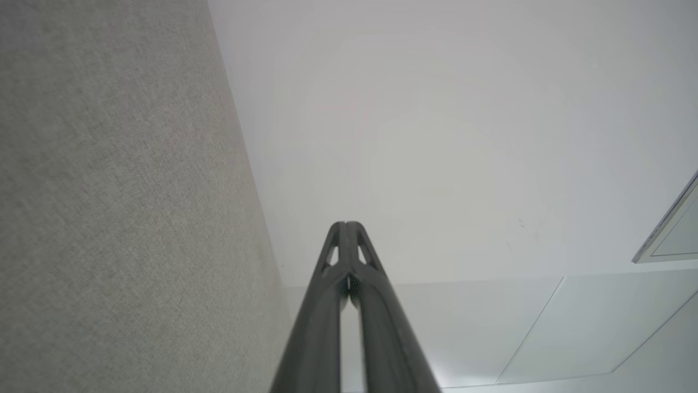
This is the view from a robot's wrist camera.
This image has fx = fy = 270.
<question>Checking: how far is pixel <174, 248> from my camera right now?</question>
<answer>213 millimeters.</answer>
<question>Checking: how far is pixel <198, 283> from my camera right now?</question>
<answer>242 millimeters.</answer>
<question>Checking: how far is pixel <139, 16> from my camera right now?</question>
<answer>190 millimeters.</answer>
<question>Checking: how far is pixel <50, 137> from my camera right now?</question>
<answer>125 millimeters.</answer>
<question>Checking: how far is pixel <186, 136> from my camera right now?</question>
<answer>240 millimeters.</answer>
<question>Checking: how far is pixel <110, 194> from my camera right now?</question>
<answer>158 millimeters.</answer>
